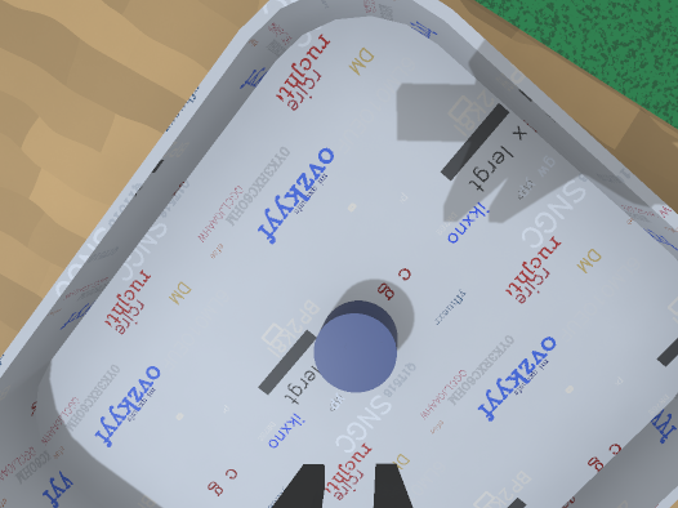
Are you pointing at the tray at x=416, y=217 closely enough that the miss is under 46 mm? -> No
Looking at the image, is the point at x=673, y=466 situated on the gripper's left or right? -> Right
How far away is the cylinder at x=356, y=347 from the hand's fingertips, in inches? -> 3.7 in
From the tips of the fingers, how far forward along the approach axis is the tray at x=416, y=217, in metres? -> 0.113 m
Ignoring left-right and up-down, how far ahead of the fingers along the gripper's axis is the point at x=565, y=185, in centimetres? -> 11.0 cm
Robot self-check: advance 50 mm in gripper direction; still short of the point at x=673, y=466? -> Yes
